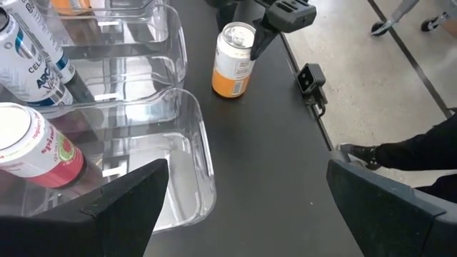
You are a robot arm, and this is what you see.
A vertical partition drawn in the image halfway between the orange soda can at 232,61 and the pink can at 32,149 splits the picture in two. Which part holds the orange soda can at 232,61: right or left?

Right.

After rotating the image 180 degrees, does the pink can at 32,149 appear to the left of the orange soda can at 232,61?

No.

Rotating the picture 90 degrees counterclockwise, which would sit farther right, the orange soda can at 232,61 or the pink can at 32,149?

The pink can.

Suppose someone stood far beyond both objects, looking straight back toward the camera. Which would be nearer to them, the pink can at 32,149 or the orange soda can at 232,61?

The orange soda can.

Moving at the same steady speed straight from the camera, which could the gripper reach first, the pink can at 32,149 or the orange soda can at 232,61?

The pink can.

